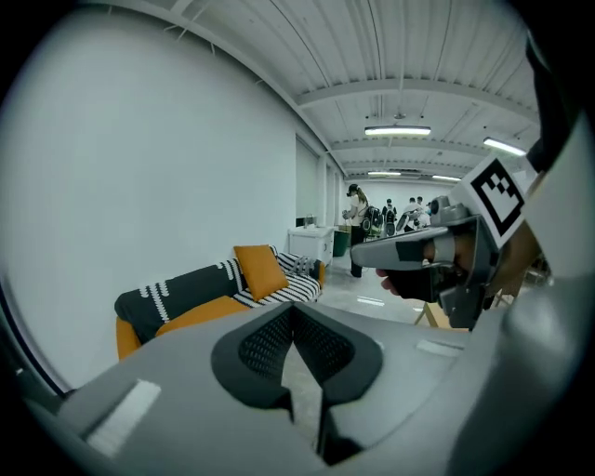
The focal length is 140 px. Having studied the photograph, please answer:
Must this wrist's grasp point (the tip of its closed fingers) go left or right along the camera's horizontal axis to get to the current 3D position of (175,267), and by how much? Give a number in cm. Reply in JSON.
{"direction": "left", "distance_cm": 78.9}

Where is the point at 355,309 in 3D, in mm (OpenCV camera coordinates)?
(680, 815, 1405)

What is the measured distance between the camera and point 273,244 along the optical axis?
1.676m

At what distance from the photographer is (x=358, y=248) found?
13.9 centimetres

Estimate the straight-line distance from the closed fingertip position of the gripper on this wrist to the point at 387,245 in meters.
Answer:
0.087

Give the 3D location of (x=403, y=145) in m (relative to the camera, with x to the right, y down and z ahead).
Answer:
(2.427, -2.040, 2.333)

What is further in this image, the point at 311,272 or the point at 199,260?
the point at 311,272

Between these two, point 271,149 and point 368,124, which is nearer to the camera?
point 271,149

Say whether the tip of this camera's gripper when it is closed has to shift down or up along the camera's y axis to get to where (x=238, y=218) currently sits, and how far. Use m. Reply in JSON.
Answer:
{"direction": "up", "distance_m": 0.220}

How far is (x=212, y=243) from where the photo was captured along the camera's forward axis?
98.9cm

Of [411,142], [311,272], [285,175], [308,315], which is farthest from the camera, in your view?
[411,142]

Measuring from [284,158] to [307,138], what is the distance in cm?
98.9

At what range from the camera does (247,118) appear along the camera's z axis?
1.101 meters

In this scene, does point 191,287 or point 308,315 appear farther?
point 191,287

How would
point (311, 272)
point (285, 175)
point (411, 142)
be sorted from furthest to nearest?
point (411, 142) > point (285, 175) > point (311, 272)

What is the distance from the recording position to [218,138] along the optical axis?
2.974ft

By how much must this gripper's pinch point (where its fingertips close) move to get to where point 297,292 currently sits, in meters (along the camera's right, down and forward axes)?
(0.008, 0.409, 1.007)

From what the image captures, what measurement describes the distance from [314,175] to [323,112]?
1.360 meters

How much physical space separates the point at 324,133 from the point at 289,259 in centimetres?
276.5

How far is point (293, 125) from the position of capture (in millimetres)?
1808

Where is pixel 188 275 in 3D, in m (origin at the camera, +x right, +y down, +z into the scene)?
(-0.715, 0.261, 0.791)

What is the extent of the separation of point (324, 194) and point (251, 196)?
2.378 m

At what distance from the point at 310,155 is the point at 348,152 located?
1.379 metres

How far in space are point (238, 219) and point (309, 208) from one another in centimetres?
193.5

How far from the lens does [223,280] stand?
99.5cm

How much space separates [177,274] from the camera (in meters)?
0.753

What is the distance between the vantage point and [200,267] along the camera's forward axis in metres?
0.904
